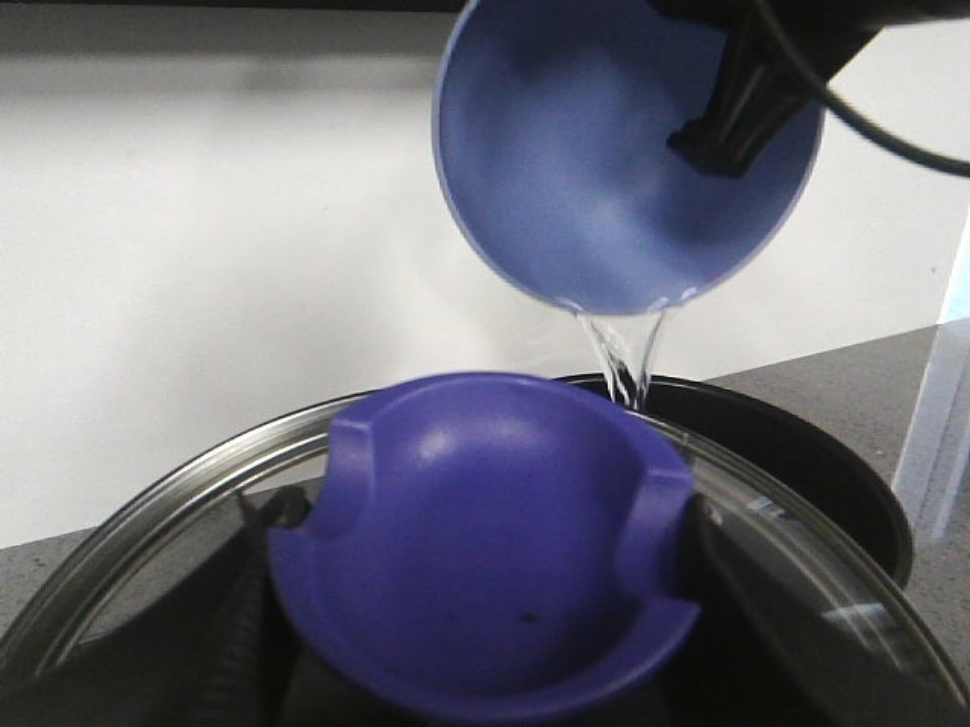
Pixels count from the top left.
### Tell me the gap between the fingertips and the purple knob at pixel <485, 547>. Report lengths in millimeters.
6 millimeters

